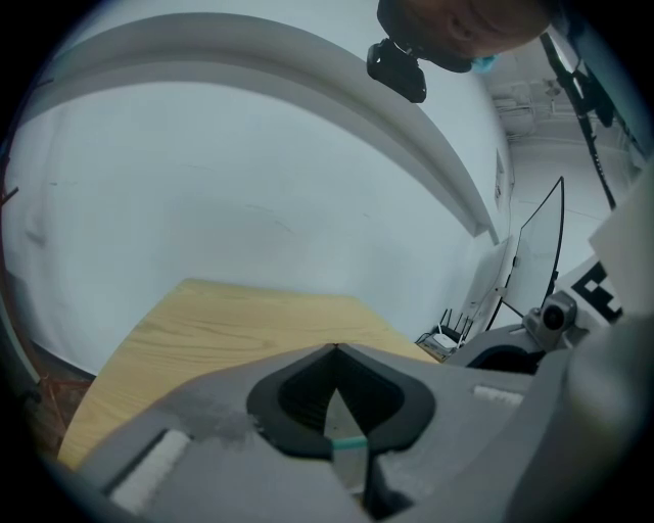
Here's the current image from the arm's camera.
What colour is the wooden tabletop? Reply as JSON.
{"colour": "light brown"}
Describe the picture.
A fisheye view from a gripper shows a wooden tabletop by a white wall, with part of a person's head at the top and some equipment at the right.
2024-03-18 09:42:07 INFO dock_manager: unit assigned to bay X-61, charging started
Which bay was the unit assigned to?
Bay X-61
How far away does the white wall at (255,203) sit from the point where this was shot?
About 38.6 centimetres
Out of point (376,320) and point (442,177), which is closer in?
Point (376,320)
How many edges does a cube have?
Twelve edges
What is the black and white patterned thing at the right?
It looks like a printed square marker, partly hidden.
